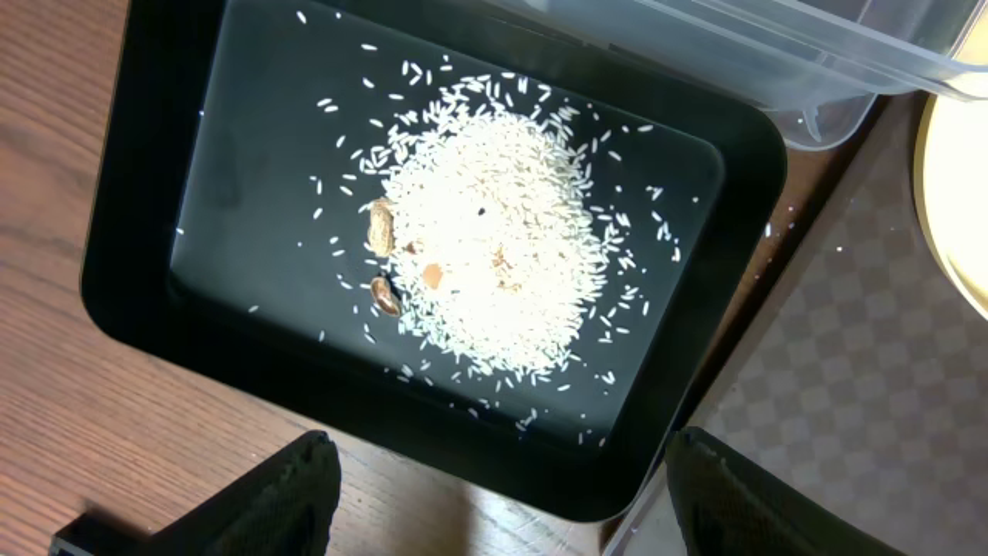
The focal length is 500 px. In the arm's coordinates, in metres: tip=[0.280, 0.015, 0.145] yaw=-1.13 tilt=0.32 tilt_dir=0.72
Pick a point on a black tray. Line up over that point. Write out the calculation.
Black tray: at (173, 284)
Where the gripper would land: (524, 300)
Gap right in the picture ~ -0.190 m
Gap up in the picture ~ 0.002 m
Picture right, in the arm's axes = (cos(yaw), sin(yaw)) = (cos(-1.13), sin(-1.13)) = (0.427, -0.904)
Picture up, in the arm's axes = (-sin(yaw), cos(yaw)) = (0.904, 0.427)
Move = gap right * picture right + gap up * picture up = -0.190 * (0.427, -0.904) + 0.002 * (0.904, 0.427) = (-0.079, 0.173) m
New position = tip + move = (0.280, 0.015) + (-0.079, 0.173) = (0.201, 0.188) m
Distance to move = sqrt((-0.079)**2 + 0.173**2) = 0.190 m
Already lined up (within 0.02 m)? 0.190 >= 0.02, so no
